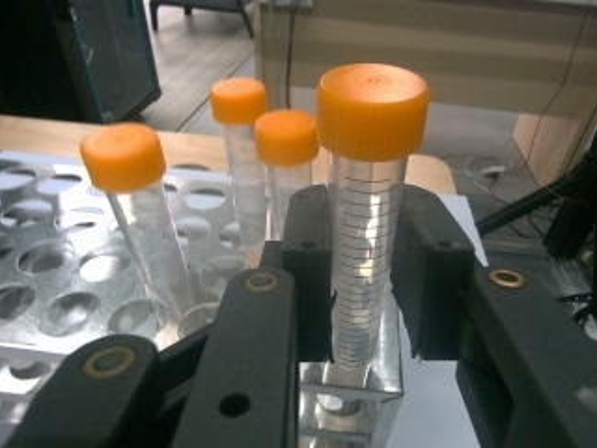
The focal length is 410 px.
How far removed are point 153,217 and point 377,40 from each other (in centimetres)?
136.6

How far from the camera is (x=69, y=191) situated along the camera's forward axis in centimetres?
19.4

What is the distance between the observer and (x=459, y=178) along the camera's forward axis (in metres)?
1.674

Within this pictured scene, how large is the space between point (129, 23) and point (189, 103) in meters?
0.509

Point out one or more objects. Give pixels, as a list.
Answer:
- orange-capped tube (366,215)

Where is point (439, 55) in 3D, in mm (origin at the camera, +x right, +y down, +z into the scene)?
(466, -558, 1301)

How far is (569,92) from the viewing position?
1274 mm

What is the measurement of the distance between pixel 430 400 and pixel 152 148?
168mm

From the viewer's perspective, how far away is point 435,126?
2070 millimetres

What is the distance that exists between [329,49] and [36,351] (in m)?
1.396

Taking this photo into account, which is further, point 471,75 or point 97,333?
point 471,75

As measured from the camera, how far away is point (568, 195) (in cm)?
115.5

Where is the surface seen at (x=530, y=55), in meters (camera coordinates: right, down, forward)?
(0.747, -0.545, 1.240)

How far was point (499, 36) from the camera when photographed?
4.039ft

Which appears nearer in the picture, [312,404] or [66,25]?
[312,404]

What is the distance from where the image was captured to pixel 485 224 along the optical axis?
1.292 metres

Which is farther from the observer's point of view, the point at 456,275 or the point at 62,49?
the point at 62,49

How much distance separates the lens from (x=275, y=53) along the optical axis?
4.608 feet
